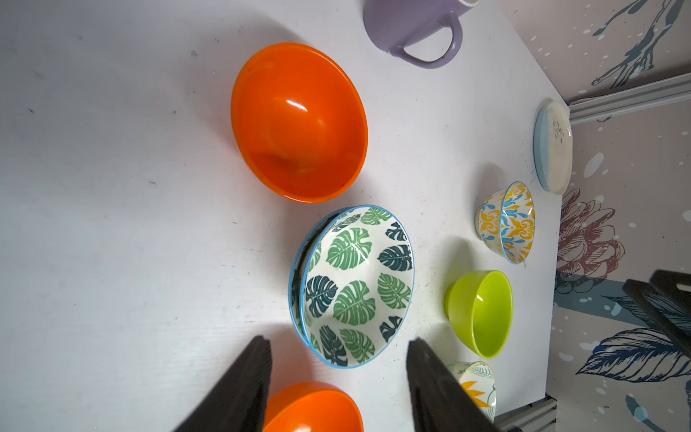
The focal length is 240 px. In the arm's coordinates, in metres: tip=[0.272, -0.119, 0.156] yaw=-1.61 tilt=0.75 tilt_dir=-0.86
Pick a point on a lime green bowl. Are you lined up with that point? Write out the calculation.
Lime green bowl: pixel (481, 332)
Spot straight below the gripper: (250, 275)
Gap right in the picture: about 0.323 m
Gap up in the picture: about -0.115 m
Picture right, in the arm's axes = (cos(yaw), sin(yaw)) = (cos(-1.61), sin(-1.61)) = (-0.039, -0.999)
Picture up, in the arm's axes = (-sin(yaw), cos(yaw)) = (0.999, -0.039)
Move = gap right * picture right + gap up * picture up = 0.323 * (-0.039, -0.999) + (-0.115) * (0.999, -0.039) = (-0.127, -0.318) m
New position = tip + move = (0.272, -0.119) + (-0.127, -0.318) = (0.145, -0.437) m
Length of the move = sqrt((-0.127)^2 + (-0.318)^2) = 0.342 m
Lined up (within 0.02 m)? 0.342 >= 0.02, so no
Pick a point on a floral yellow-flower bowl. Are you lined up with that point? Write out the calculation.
Floral yellow-flower bowl: pixel (512, 237)
Spot straight below the gripper: (250, 275)
Gap right in the picture: about 0.428 m
Gap up in the picture: about 0.012 m
Picture right, in the arm's axes = (cos(yaw), sin(yaw)) = (cos(-1.61), sin(-1.61)) = (-0.039, -0.999)
Picture up, in the arm's axes = (-sin(yaw), cos(yaw)) = (0.999, -0.039)
Move = gap right * picture right + gap up * picture up = 0.428 * (-0.039, -0.999) + 0.012 * (0.999, -0.039) = (-0.005, -0.428) m
New position = tip + move = (0.272, -0.119) + (-0.005, -0.428) = (0.267, -0.547) m
Length of the move = sqrt((-0.005)^2 + (-0.428)^2) = 0.428 m
Lined up (within 0.02 m)? 0.428 >= 0.02, so no
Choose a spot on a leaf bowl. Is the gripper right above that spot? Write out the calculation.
Leaf bowl: pixel (358, 278)
Spot straight below the gripper: (250, 275)
Gap right in the picture: about 0.099 m
Gap up in the picture: about -0.010 m
Picture right, in the arm's axes = (cos(yaw), sin(yaw)) = (cos(-1.61), sin(-1.61)) = (-0.039, -0.999)
Picture up, in the arm's axes = (-sin(yaw), cos(yaw)) = (0.999, -0.039)
Move = gap right * picture right + gap up * picture up = 0.099 * (-0.039, -0.999) + (-0.010) * (0.999, -0.039) = (-0.014, -0.099) m
New position = tip + move = (0.272, -0.119) + (-0.014, -0.099) = (0.258, -0.218) m
Length of the move = sqrt((-0.014)^2 + (-0.099)^2) = 0.100 m
Lined up (within 0.02 m)? 0.100 >= 0.02, so no
